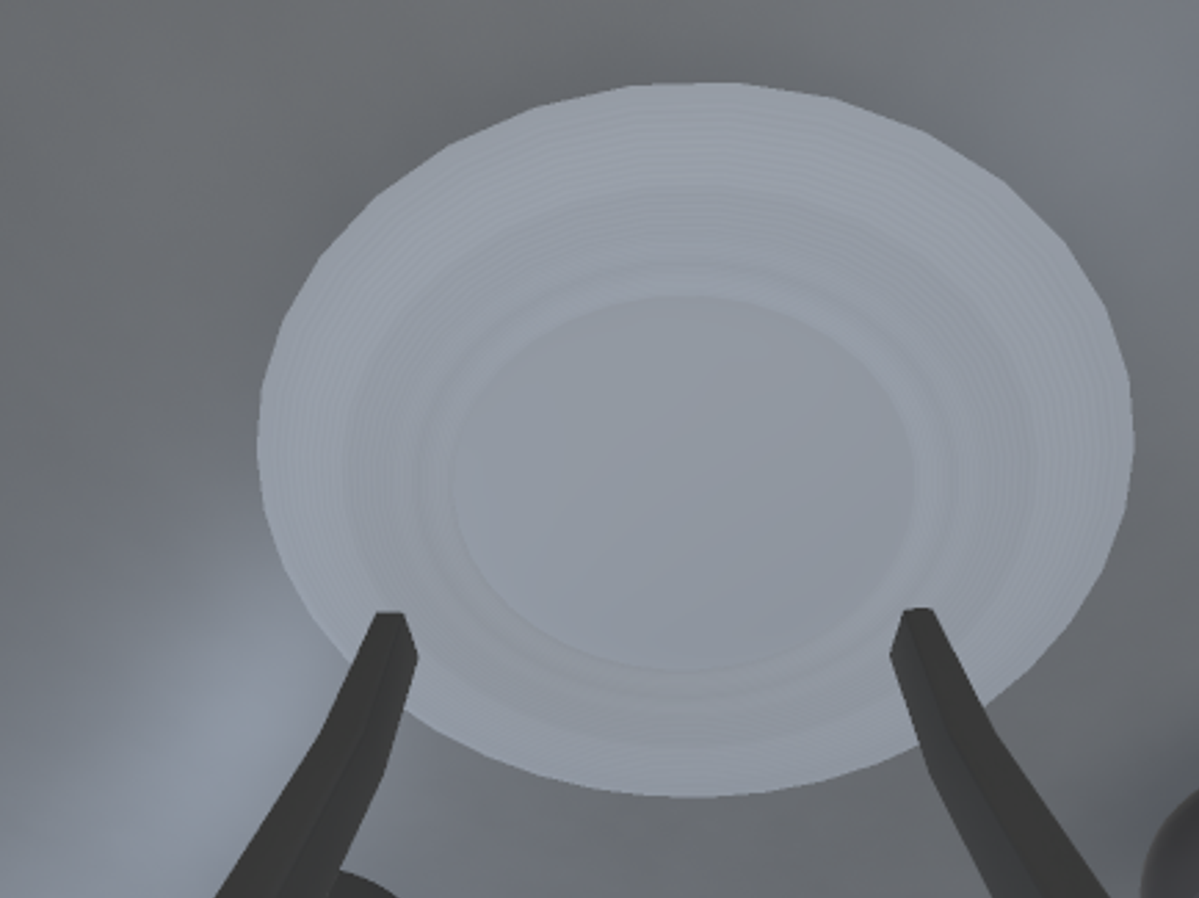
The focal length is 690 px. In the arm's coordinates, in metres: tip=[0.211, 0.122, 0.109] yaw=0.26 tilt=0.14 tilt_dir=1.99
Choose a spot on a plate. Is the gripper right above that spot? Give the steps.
Plate: pixel (694, 435)
Spot straight below the gripper: (653, 444)
Gap right in the image ~ 0.011 m
Gap up in the image ~ 0.003 m
Image right, in the arm's axes = (cos(yaw), sin(yaw)) = (cos(0.26), sin(0.26)) = (0.966, 0.257)
Image up, in the arm's axes = (-sin(yaw), cos(yaw)) = (-0.257, 0.966)
Move = gap right * image right + gap up * image up = 0.011 * (0.966, 0.257) + 0.003 * (-0.257, 0.966) = (0.010, 0.006) m
Goal = tip + move = (0.211, 0.122) + (0.010, 0.006) = (0.221, 0.128) m
Length of the move = sqrt(0.010**2 + 0.006**2) = 0.012 m
Lined up (within 0.02 m)? 0.012 < 0.02, so yes
